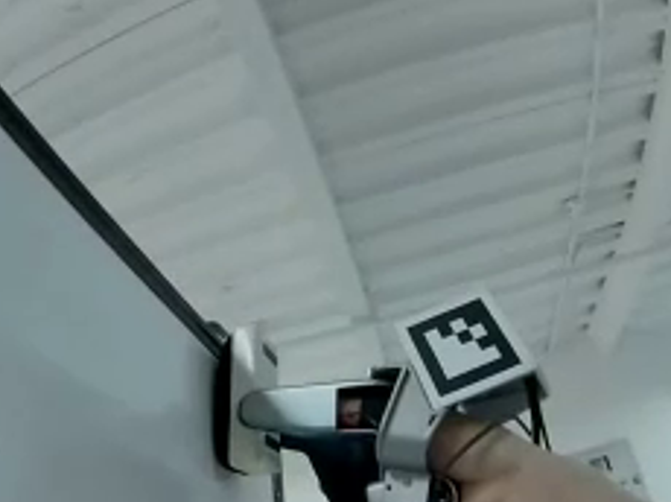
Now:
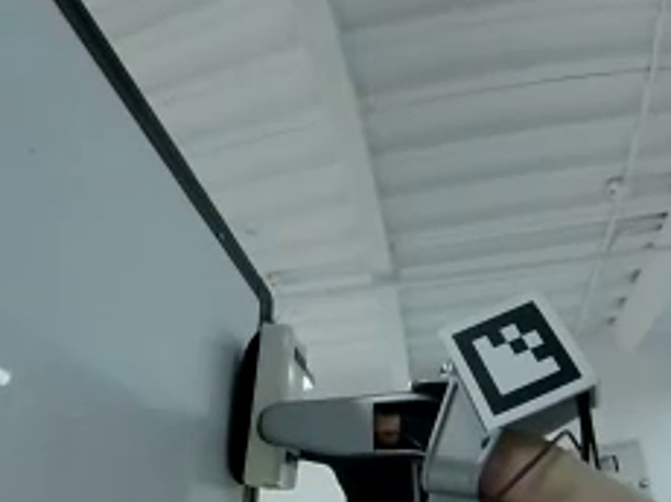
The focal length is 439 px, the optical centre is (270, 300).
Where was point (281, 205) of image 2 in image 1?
[256, 260]
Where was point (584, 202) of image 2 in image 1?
[544, 223]
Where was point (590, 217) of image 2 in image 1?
[551, 236]
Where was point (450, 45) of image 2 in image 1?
[402, 97]
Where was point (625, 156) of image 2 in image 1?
[577, 175]
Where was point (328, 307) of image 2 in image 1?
[309, 350]
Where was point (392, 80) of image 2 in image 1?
[350, 135]
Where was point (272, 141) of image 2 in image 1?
[242, 202]
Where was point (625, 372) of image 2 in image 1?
[605, 373]
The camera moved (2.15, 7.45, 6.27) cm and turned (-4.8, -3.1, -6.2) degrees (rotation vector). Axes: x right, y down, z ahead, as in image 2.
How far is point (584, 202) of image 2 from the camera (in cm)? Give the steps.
Match in image 1: (544, 223)
Lens distortion: too large to triangulate
Estimated depth ≈ 181.0 cm
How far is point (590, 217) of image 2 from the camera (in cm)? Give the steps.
Match in image 1: (551, 236)
Lens distortion: too large to triangulate
Estimated depth ≈ 188.0 cm
